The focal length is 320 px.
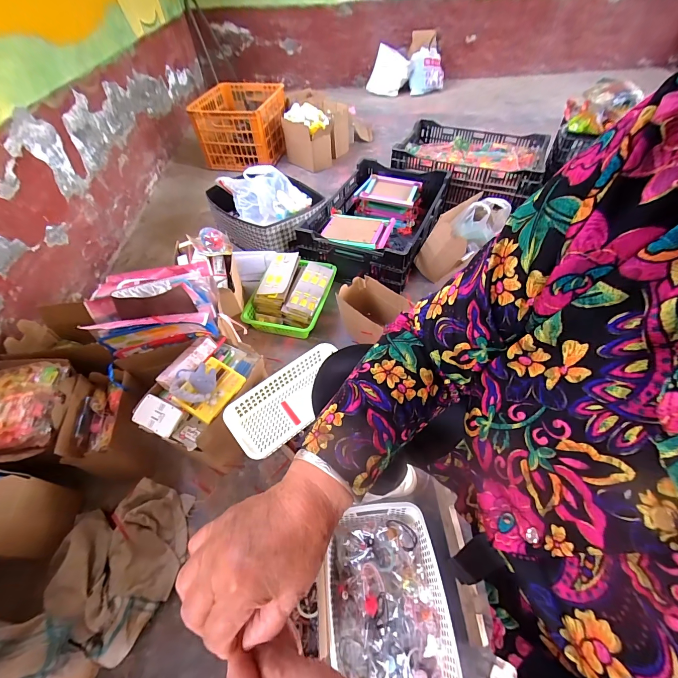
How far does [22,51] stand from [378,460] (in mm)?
1598

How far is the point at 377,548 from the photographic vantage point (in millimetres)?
600

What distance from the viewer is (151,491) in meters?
0.694

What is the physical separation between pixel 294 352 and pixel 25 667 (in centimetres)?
76.0

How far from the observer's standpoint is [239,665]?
21.9 centimetres

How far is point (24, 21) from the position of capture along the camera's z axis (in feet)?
3.837

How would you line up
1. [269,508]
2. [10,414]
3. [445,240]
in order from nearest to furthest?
[269,508]
[10,414]
[445,240]

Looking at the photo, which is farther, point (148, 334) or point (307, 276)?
point (307, 276)

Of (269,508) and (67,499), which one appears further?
(67,499)

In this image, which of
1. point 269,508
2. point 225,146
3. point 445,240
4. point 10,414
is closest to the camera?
point 269,508

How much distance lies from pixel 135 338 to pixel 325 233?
67.8cm

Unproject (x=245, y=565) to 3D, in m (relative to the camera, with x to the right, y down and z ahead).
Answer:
(-0.060, 0.146, 0.203)

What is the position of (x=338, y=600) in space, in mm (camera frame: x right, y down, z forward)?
(-1, 478, 575)

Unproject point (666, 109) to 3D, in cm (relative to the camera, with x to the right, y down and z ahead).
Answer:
(15.1, -10.6, 14.5)

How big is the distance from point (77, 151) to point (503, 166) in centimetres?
168.9

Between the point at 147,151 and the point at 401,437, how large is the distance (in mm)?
2134

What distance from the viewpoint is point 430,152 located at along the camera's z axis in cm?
145.3

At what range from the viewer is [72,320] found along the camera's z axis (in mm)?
867

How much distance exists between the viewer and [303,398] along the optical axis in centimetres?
67.2

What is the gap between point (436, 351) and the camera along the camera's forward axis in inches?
12.27

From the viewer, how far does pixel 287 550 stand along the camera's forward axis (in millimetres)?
215

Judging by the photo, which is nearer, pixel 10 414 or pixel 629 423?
pixel 629 423

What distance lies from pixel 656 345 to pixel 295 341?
92.6cm
